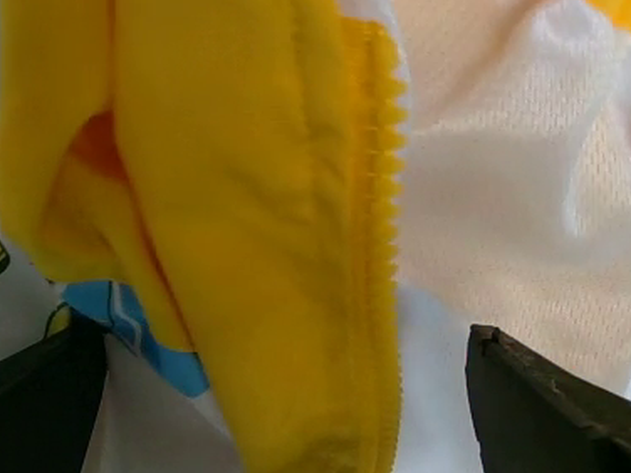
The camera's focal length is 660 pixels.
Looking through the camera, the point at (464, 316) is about 0.154 metres away.
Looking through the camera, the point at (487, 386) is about 0.129 metres away.
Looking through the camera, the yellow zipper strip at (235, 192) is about 0.109 metres away.
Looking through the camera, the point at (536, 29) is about 0.135 metres away.
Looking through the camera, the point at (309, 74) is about 0.125 metres away.
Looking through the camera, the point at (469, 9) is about 0.134 metres away.
